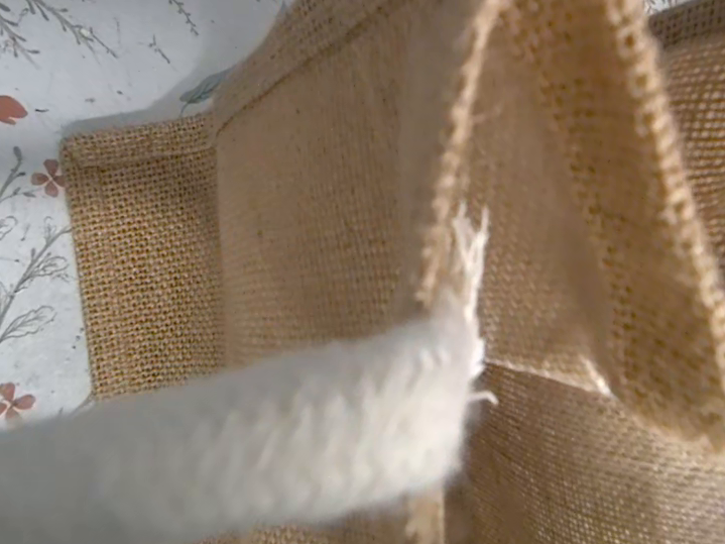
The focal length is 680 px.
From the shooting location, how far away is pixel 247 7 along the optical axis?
0.27 meters

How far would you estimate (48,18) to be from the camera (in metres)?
0.24

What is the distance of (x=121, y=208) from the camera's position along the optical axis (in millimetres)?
244

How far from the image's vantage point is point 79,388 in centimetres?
25.5

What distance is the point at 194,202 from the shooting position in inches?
9.39

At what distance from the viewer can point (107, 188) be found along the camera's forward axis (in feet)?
0.80
